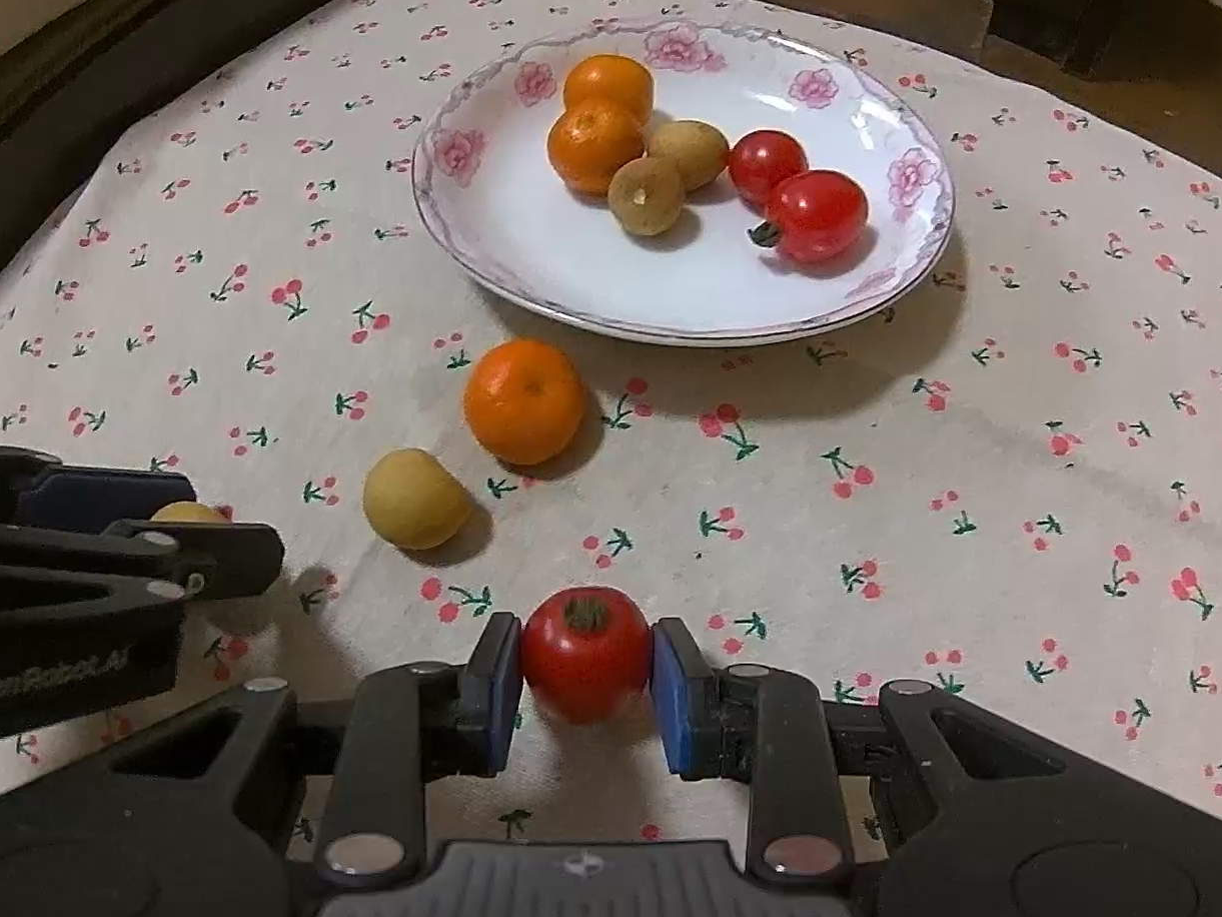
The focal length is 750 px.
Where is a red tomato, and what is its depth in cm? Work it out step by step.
Pixel: (588, 643)
Endpoints: (551, 597), (620, 704)
Apparent size = sqrt((620 - 551)^2 + (704 - 597)^2) = 127 px
Actual size: about 2.4 cm
Distance from the camera = focal length * actual size / apparent size = 750 * 2.4 / 127 = 14.2 cm
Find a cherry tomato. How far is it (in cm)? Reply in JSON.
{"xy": [817, 214], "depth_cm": 21.9}
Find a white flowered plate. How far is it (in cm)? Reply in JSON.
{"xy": [494, 205], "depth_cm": 25.2}
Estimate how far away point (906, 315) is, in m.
0.231
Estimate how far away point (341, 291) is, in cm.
25.0
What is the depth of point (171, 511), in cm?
17.6
